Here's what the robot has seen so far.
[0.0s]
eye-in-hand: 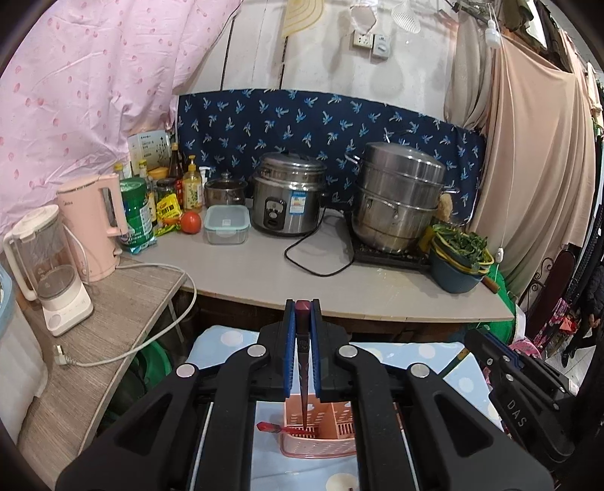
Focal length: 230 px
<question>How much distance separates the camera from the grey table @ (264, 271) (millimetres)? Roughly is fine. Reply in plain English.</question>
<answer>Roughly 618 millimetres.</answer>
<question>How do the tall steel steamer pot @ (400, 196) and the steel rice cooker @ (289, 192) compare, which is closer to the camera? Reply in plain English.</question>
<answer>The tall steel steamer pot is the nearer one.</answer>
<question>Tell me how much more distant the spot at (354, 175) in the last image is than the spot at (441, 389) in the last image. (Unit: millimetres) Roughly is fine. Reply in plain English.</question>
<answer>The spot at (354, 175) in the last image sits 932 millimetres further back.</answer>
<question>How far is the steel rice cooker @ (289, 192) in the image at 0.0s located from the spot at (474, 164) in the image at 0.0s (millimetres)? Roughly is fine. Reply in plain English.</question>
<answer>Best guess: 863 millimetres.</answer>
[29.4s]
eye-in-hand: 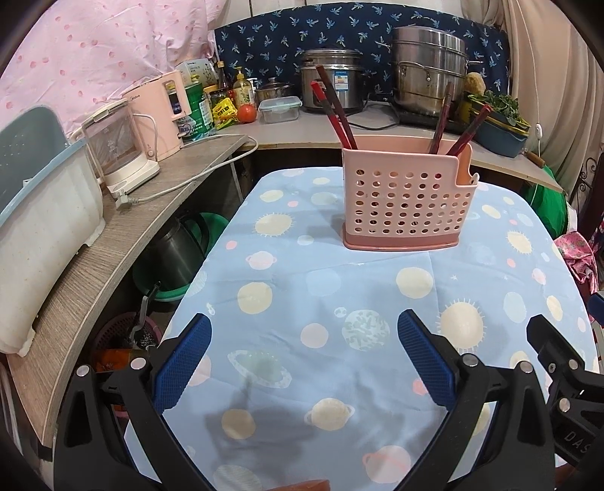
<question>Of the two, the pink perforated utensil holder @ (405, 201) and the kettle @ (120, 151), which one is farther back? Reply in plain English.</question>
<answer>I think the kettle.</answer>
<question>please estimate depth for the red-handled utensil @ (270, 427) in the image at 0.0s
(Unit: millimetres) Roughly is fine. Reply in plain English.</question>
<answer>145 millimetres or so.</answer>
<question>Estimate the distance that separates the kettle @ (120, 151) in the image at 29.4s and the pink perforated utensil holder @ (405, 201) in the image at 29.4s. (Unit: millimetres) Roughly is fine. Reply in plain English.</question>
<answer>About 749 millimetres, straight-line.</answer>
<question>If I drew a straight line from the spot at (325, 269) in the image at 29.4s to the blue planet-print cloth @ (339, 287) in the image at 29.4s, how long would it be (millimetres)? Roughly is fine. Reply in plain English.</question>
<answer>Just about 33 millimetres.</answer>
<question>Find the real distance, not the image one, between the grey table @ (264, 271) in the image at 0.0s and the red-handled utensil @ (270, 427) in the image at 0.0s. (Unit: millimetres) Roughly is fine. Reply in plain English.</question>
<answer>approx 485 millimetres</answer>
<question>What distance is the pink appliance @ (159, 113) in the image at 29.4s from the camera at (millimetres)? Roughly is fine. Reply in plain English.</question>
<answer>Maybe 472 millimetres.</answer>
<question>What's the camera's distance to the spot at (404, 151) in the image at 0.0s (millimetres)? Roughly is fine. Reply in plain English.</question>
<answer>About 566 millimetres.</answer>
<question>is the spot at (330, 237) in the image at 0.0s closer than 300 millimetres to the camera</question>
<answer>no</answer>
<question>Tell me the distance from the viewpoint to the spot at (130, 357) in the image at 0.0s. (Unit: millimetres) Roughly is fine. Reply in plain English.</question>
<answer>The depth is 289 millimetres.</answer>
